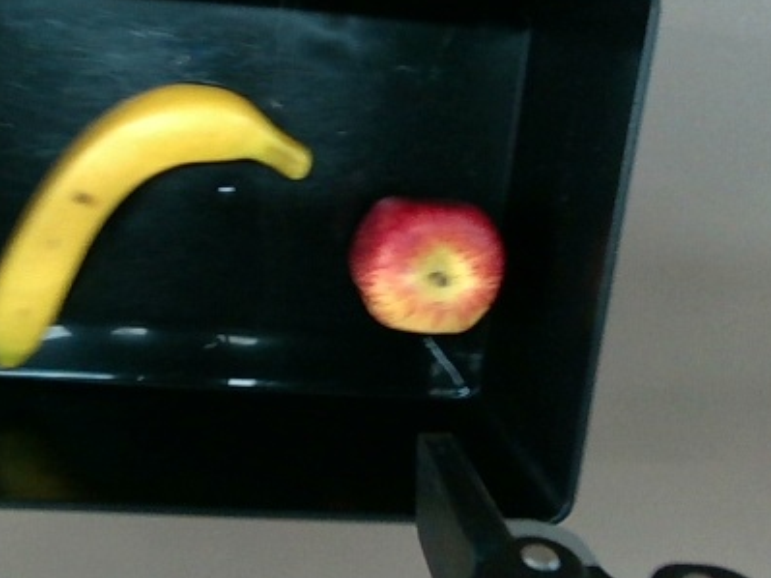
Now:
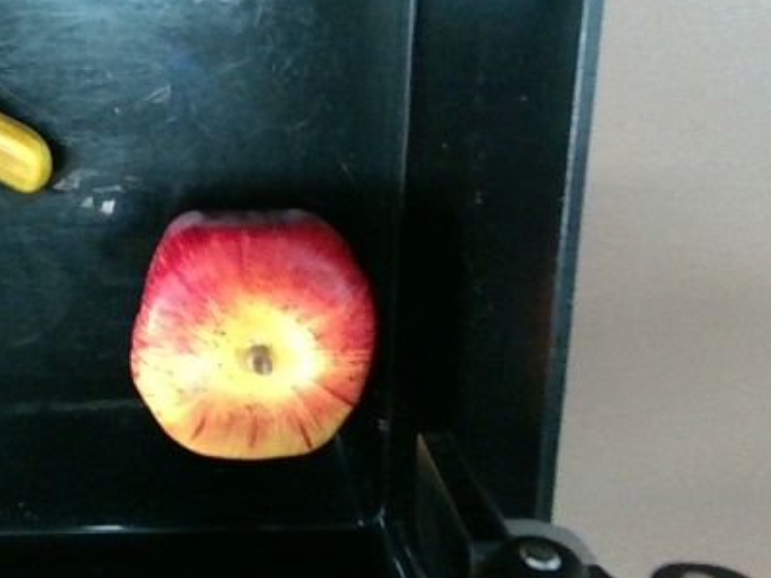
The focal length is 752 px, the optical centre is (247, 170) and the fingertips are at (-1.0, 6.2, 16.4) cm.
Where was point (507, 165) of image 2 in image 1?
[583, 182]
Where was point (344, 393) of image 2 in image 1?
[484, 300]
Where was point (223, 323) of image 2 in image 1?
[423, 257]
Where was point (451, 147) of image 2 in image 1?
[546, 168]
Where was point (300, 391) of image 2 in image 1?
[462, 297]
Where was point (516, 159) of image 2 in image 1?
[589, 180]
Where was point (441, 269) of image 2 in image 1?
[535, 238]
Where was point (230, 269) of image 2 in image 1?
[429, 229]
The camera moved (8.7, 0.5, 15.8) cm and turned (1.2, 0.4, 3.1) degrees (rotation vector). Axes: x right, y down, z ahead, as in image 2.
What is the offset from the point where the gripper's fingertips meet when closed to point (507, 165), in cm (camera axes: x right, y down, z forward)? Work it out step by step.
In image 1: (583, 182)
Lens distortion: too large to triangulate
Depth ≈ 17.7 cm
Right of the camera = (x - centre x) · depth / focal length = (507 - 247) · 17.7 / 752 = 6.1 cm
Down from the camera = (y - centre y) · depth / focal length = (165 - 170) · 17.7 / 752 = -0.1 cm
From the fingertips = (right, down, depth) - fingertips = (6.1, -0.1, 17.7) - (-1.0, 6.2, 16.4) = (7.1, -6.3, 1.3) cm
Is that point where the fingertips would close? no
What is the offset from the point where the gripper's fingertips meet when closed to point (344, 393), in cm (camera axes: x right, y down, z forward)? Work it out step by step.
In image 1: (484, 300)
Lens distortion: small
Corrected for the turn = (484, 300) rotated by (-1.2, -0.4, -3.1) degrees = (486, 303)
Disparity in x = 486 - 344 = 142 px
Pixels from centre = 486 - 247 = 239 px
Depth = (focal length · move right - pixels from centre · move ahead) / disparity = (752 · 8.7 - 239 · 15.8) / 142 = (6542.4 - 3776.2) / 142 = 2766.2 / 142 = 19.5 cm
Right of the camera = (x - centre x) · depth / focal length = (344 - 247) · 19.5 / 752 = 2.5 cm
Down from the camera = (y - centre y) · depth / focal length = (393 - 170) · 19.5 / 752 = 5.8 cm
From the fingertips = (right, down, depth) - fingertips = (2.5, 5.8, 19.5) - (-1.0, 6.2, 16.4) = (3.5, -0.4, 3.1) cm
Is that point where the fingertips would close? no
